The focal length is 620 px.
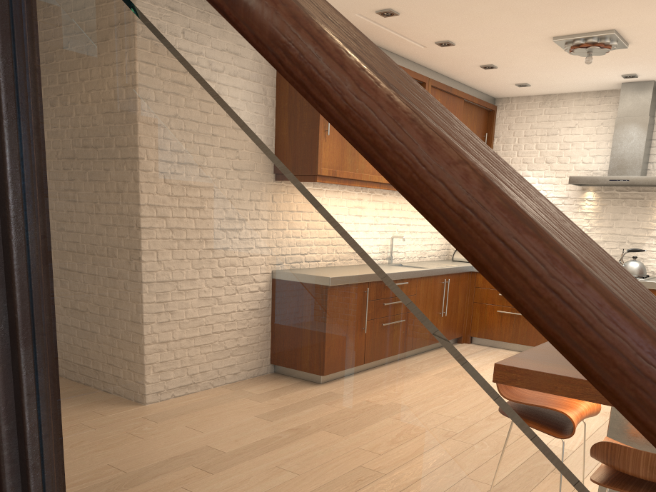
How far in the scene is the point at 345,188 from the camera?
6169 mm

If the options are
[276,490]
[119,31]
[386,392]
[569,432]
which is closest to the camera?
[386,392]

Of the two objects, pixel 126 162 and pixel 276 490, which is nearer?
pixel 276 490

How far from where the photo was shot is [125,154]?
0.60 metres

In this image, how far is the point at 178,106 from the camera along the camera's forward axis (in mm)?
555

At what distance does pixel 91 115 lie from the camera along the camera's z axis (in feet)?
2.07

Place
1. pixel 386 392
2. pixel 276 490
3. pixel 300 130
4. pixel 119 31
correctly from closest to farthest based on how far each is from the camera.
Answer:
pixel 386 392
pixel 276 490
pixel 119 31
pixel 300 130

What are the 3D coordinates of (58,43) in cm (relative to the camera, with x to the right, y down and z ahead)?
(-26, -19, 66)

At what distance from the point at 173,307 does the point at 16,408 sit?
0.31m

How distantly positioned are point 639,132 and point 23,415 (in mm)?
6832

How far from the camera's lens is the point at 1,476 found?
72 cm

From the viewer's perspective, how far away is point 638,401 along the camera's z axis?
290 mm

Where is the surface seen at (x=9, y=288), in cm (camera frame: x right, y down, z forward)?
(-36, 5, 72)

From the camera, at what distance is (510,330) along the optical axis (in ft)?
22.7

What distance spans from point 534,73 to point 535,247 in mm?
6564

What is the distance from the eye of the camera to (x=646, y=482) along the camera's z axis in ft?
6.35

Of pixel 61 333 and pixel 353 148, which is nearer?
pixel 61 333

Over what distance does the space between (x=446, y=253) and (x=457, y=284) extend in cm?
110

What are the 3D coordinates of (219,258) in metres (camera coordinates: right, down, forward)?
(-0.09, 0.01, 0.53)

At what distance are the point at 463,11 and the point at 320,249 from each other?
15.1 feet

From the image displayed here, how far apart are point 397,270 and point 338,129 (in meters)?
5.63

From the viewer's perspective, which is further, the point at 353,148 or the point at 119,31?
the point at 353,148

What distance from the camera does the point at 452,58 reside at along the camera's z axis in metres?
5.99
